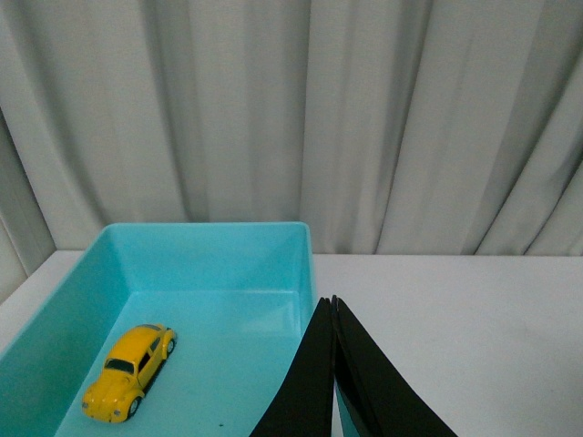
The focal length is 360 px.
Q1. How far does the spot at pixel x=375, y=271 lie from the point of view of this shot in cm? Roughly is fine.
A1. Depth: 53 cm.

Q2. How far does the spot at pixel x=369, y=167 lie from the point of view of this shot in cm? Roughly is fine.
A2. Depth: 47 cm.

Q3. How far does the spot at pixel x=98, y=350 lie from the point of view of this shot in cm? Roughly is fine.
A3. Depth: 39 cm.

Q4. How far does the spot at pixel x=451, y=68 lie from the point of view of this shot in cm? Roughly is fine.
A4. Depth: 40 cm.

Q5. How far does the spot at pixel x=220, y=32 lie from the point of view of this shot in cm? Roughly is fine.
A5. Depth: 38 cm.

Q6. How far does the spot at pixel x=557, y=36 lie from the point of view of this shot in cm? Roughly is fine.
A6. Depth: 40 cm.

